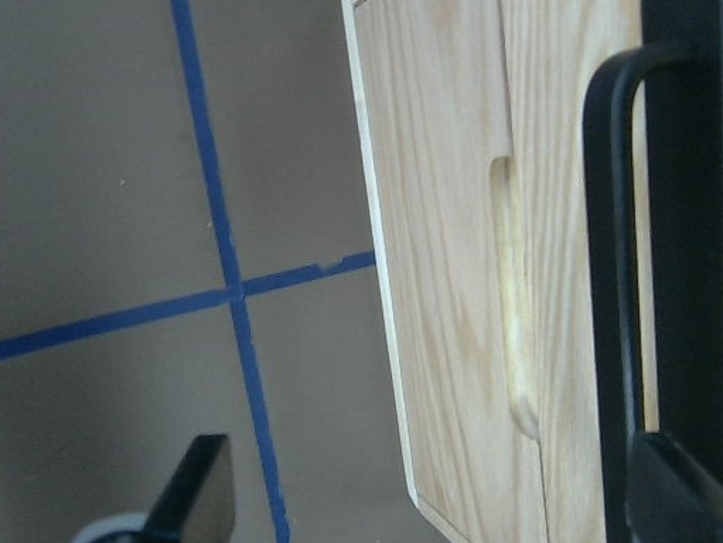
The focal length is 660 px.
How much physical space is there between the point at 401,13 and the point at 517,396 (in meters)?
0.19

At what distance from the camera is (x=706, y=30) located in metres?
0.16

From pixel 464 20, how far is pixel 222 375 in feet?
0.77

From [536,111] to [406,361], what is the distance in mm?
205

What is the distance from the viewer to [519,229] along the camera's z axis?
0.904ft

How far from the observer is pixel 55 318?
352 millimetres

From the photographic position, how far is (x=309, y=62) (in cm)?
38.5

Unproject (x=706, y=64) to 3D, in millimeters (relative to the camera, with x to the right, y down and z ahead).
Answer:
(86, -52, 164)

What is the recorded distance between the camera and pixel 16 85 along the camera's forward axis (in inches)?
13.12

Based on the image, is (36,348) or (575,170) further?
(36,348)

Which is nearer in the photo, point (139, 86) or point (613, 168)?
point (613, 168)

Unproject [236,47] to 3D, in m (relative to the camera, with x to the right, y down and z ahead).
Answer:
(-0.068, -0.123, 0.369)

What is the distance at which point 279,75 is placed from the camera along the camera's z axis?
0.38m

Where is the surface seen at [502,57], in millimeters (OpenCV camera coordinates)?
(53, -80, 247)

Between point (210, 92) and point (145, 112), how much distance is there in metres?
0.04

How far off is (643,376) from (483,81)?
138 mm

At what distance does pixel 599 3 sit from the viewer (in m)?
0.20

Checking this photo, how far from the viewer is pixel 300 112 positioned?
1.267 feet

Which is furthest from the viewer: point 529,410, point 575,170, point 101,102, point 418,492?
point 418,492

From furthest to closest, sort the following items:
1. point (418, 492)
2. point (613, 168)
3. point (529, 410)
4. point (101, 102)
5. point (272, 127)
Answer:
point (418, 492)
point (272, 127)
point (101, 102)
point (529, 410)
point (613, 168)

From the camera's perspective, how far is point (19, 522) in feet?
1.17

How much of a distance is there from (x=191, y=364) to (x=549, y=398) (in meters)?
0.21

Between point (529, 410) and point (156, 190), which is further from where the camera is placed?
point (156, 190)
